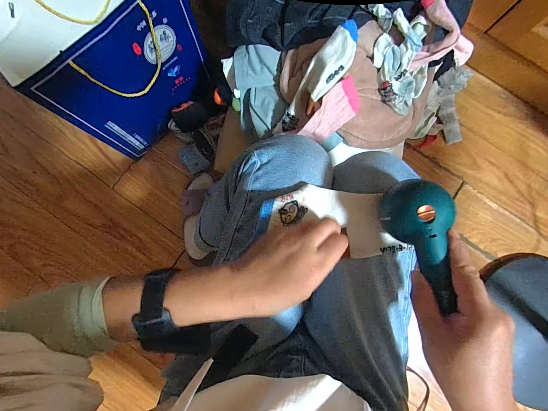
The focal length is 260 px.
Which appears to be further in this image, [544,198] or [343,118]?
[544,198]

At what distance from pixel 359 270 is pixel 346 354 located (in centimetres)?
11.0

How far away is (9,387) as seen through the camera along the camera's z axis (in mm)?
179

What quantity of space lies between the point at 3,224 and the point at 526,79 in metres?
1.529

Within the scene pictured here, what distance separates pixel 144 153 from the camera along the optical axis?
0.713 m

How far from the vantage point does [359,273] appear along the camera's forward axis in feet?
1.056

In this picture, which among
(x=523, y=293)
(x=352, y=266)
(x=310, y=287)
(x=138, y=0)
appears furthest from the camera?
(x=523, y=293)

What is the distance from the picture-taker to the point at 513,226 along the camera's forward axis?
29.30 inches

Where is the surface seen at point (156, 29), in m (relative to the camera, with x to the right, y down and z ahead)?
(-0.220, -0.330, 0.484)

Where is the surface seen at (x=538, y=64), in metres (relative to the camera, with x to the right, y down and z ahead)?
(0.716, -0.383, 0.700)

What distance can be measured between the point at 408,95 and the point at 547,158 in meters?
0.635

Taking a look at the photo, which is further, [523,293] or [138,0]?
[523,293]

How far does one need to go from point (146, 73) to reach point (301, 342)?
1.905ft

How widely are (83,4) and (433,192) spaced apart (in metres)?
0.650

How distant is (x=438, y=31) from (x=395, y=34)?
89 millimetres

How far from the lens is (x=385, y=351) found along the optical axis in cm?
32.4

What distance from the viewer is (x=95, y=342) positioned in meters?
0.234

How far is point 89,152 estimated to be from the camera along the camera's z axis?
730 millimetres

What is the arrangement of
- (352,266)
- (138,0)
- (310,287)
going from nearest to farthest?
(310,287), (352,266), (138,0)

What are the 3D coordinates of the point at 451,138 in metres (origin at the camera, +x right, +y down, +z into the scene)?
(0.527, -0.199, 0.768)

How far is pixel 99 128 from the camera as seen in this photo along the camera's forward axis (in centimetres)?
54.5

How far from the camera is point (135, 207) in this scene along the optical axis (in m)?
0.720

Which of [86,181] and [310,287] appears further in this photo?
[86,181]
